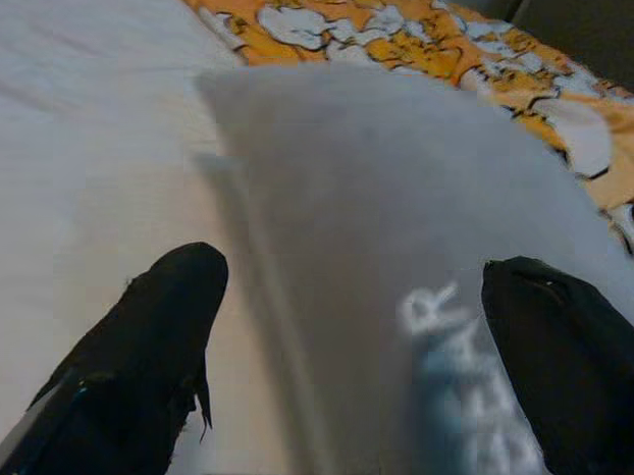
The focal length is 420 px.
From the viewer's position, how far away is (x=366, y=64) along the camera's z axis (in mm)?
598

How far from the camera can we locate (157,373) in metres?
0.065

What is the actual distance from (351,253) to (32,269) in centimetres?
20.0

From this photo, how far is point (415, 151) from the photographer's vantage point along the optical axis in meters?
0.227

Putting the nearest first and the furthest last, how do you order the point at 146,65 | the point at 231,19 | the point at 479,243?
the point at 479,243
the point at 146,65
the point at 231,19

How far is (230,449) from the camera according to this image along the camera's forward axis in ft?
0.693

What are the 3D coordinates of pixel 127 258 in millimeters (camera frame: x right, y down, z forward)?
(-126, 14, 279)

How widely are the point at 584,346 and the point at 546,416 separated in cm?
1.6

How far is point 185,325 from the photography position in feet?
0.250

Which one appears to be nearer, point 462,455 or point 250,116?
point 462,455

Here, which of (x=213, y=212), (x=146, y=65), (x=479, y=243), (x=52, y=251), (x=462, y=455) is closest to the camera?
(x=462, y=455)

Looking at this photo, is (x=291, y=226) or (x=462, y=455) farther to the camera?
(x=291, y=226)

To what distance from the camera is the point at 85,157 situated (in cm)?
33.8

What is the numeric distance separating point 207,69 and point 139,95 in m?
0.106

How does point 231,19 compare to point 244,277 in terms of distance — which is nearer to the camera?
point 244,277

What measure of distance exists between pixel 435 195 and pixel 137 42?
0.456 meters

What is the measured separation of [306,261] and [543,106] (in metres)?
0.463

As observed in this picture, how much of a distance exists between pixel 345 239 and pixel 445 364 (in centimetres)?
7.6

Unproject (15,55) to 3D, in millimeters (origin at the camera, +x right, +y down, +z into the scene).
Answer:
(-300, -182, 416)

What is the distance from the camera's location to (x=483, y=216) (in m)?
0.197

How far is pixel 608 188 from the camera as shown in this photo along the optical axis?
1.507 ft

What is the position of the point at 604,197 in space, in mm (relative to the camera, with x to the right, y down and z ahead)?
(311, -43, 450)

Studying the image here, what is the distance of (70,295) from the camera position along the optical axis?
0.250 metres
